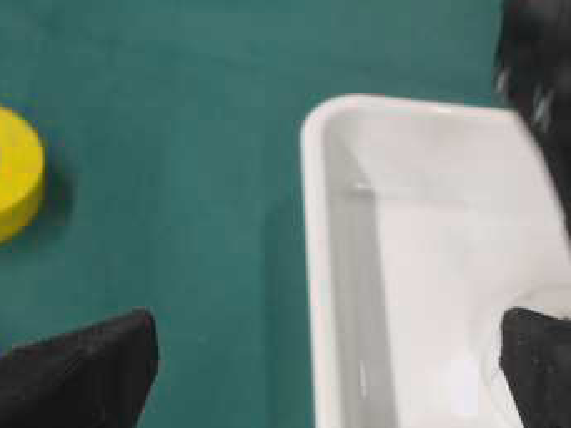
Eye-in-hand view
Question: Estimate the distance from the camera to the surface at (315,145).
Answer: approximately 18.3 in

Question: For this image, determine the depth of the case near (375,382).
Answer: approximately 17.2 in

Question: What's the distance from my viewpoint to the surface at (227,340)?
Answer: approximately 17.3 in

Question: distance from camera to the surface at (310,182)?
Answer: approximately 17.8 in

Question: If I'm looking through this camera, how far away is the surface at (84,174)?
Answer: approximately 19.3 in

Question: what depth is the surface at (193,345) at
Answer: approximately 17.1 in

